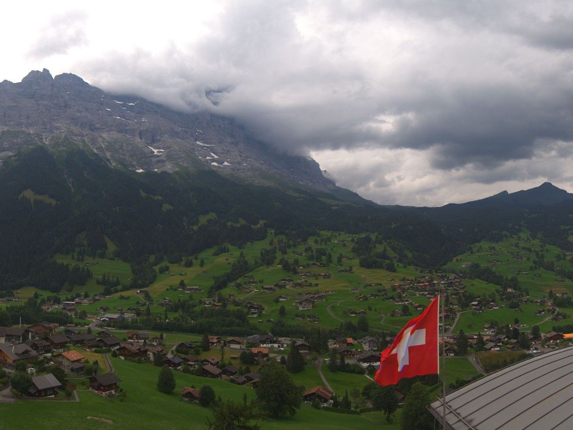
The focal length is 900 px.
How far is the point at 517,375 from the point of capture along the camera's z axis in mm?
29386

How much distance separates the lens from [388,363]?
25812 mm

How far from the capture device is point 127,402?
80.5 m

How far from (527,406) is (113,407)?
54944 mm

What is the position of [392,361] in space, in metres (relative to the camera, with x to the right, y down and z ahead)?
(3.35, 4.24, 25.82)

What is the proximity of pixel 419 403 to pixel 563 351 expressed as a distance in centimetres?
4108

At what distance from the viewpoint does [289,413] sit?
81.2 metres

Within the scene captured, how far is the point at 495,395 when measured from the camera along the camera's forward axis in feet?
91.1

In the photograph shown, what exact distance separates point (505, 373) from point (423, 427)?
42.3 metres

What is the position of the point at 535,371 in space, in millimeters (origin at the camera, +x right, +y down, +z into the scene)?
(8670, 5309, 29327)

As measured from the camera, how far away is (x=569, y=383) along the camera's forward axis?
27114mm

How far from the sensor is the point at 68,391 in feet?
265

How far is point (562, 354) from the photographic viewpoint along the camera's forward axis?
102ft

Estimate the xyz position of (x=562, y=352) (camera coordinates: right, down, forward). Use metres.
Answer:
(10.38, 5.05, 31.58)

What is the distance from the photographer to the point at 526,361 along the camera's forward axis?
3109 cm
